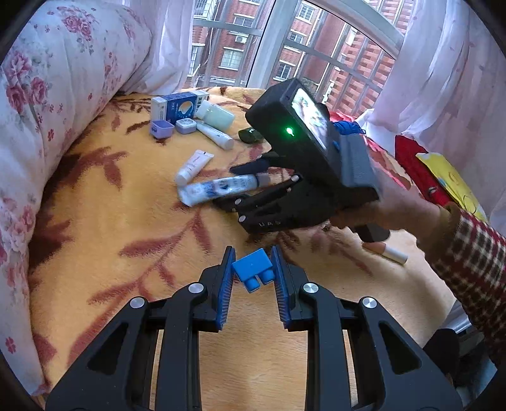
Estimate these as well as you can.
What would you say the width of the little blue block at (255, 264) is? approx. 0.8 inches
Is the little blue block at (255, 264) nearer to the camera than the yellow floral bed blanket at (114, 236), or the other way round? the little blue block
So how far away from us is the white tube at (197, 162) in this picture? approx. 9.4 inches
